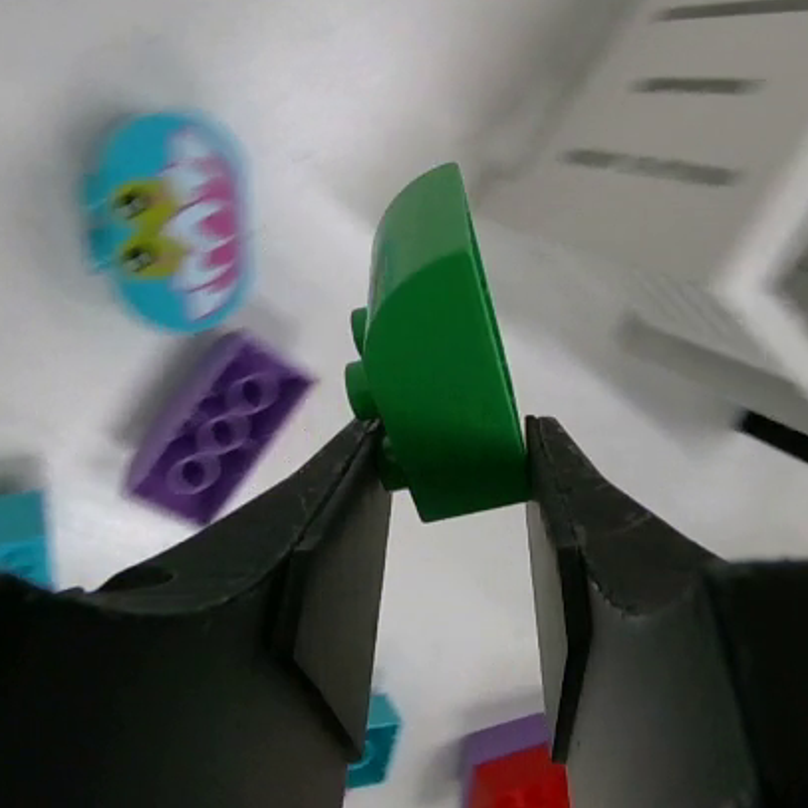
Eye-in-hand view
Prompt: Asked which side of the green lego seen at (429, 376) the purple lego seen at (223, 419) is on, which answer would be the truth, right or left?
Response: left

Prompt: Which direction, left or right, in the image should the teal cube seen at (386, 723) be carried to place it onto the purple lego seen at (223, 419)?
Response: left

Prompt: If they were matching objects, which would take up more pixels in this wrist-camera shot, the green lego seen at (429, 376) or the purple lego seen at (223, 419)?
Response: the green lego

